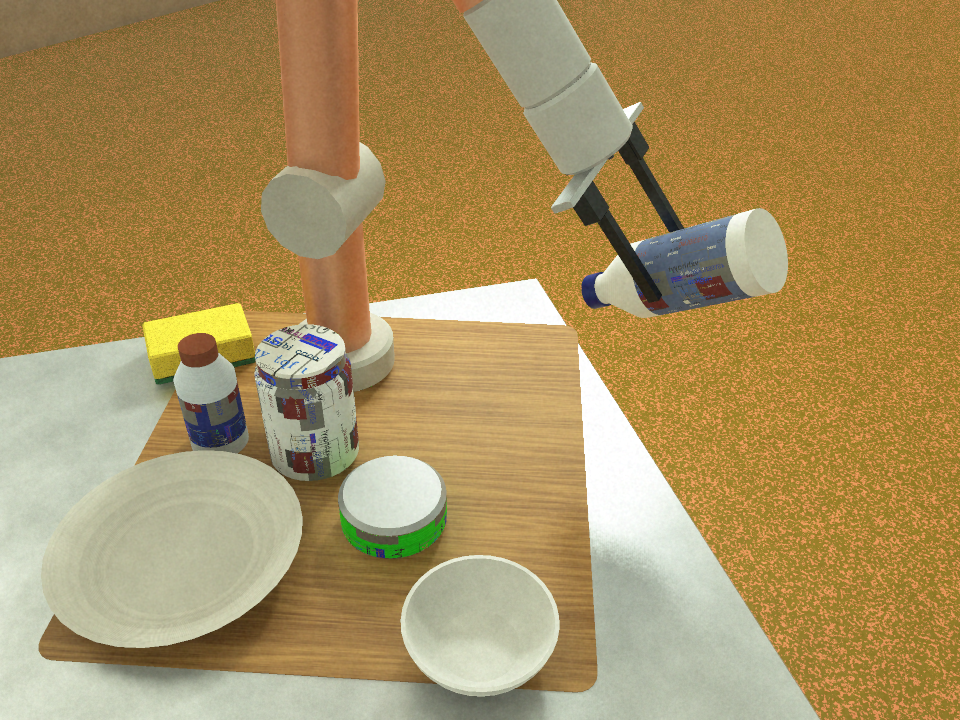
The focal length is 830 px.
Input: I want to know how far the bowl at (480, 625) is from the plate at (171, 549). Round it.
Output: They're about 10 inches apart.
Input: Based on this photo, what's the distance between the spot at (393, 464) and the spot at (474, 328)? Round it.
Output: Around 10 inches.
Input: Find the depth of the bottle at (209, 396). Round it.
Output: It's 27 inches away.
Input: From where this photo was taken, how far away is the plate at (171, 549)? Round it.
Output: Maybe 25 inches.
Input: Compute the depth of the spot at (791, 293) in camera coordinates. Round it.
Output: Roughly 81 inches.
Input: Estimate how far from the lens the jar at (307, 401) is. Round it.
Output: Looks like 25 inches.
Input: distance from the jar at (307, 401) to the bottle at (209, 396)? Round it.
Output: That's roughly 4 inches.
